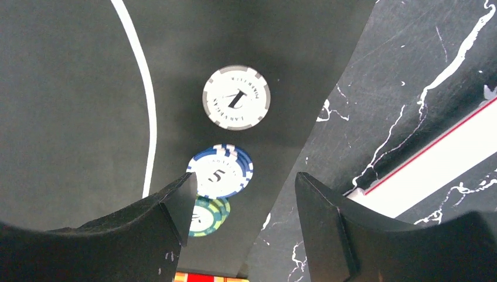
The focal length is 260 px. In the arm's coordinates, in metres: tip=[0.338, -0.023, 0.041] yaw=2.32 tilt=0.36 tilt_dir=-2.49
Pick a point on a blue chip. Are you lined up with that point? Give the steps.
Blue chip: at (221, 171)
Spot straight below the gripper: (244, 156)
Offset right in the picture ≈ -0.015 m
Offset up in the picture ≈ -0.009 m
Picture right, in the arm's axes = (cos(yaw), sin(yaw)) = (cos(2.32), sin(2.32)) = (-0.681, 0.732)
Picture up, in the arm's axes = (-sin(yaw), cos(yaw)) = (-0.732, -0.681)
Move = offset right × picture right + offset up × picture up = -0.015 × (-0.681, 0.732) + (-0.009) × (-0.732, -0.681) = (0.017, -0.005) m
Target = tip + move = (0.338, -0.023) + (0.017, -0.005) = (0.355, -0.028) m
Distance to move = √(0.017² + (-0.005)²) = 0.018 m
Lined up (within 0.02 m)? 0.018 < 0.02, so yes
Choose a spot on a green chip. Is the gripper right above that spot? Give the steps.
Green chip: at (206, 217)
Spot straight below the gripper: (244, 156)
Offset right in the picture ≈ -0.029 m
Offset up in the picture ≈ -0.052 m
Picture right, in the arm's axes = (cos(yaw), sin(yaw)) = (cos(2.32), sin(2.32)) = (-0.681, 0.732)
Picture up, in the arm's axes = (-sin(yaw), cos(yaw)) = (-0.732, -0.681)
Move = offset right × picture right + offset up × picture up = -0.029 × (-0.681, 0.732) + (-0.052) × (-0.732, -0.681) = (0.058, 0.014) m
Target = tip + move = (0.338, -0.023) + (0.058, 0.014) = (0.396, -0.009) m
Distance to move = √(0.058² + 0.014²) = 0.060 m
Lined up (within 0.02 m)? 0.060 ≥ 0.02, so no
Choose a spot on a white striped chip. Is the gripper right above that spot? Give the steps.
White striped chip: at (236, 96)
Spot straight below the gripper: (244, 156)
Offset right in the picture ≈ -0.004 m
Offset up in the picture ≈ 0.041 m
Picture right, in the arm's axes = (cos(yaw), sin(yaw)) = (cos(2.32), sin(2.32)) = (-0.681, 0.732)
Picture up, in the arm's axes = (-sin(yaw), cos(yaw)) = (-0.732, -0.681)
Move = offset right × picture right + offset up × picture up = -0.004 × (-0.681, 0.732) + 0.041 × (-0.732, -0.681) = (-0.027, -0.031) m
Target = tip + move = (0.338, -0.023) + (-0.027, -0.031) = (0.311, -0.054) m
Distance to move = √((-0.027)² + (-0.031)²) = 0.041 m
Lined up (within 0.02 m)? 0.041 ≥ 0.02, so no
